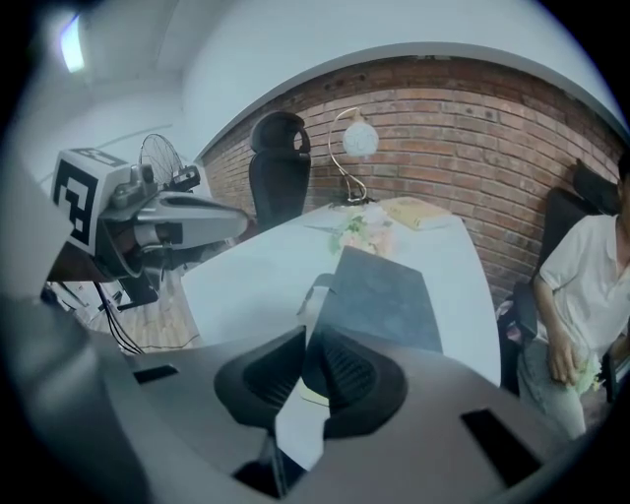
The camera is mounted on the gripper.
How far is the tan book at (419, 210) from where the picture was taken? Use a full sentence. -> Measured from the camera, the tan book at (419, 210) is 42.2 centimeters away.
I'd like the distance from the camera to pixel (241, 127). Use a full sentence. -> In this image, the depth of pixel (241, 127) is roughly 98.5 centimeters.
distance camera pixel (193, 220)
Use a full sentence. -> Pixel (193, 220) appears at a camera distance of 10.6 centimeters.
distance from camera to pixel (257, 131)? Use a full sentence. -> Pixel (257, 131) lies at roughly 41.0 centimeters from the camera.
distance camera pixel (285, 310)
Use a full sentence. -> From the viewpoint of this photo, pixel (285, 310) is 21.3 centimeters away.
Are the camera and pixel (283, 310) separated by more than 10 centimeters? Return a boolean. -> True
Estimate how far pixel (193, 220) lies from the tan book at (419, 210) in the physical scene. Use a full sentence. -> distance from the tan book at (419, 210) to pixel (193, 220) is roughly 55.9 centimeters
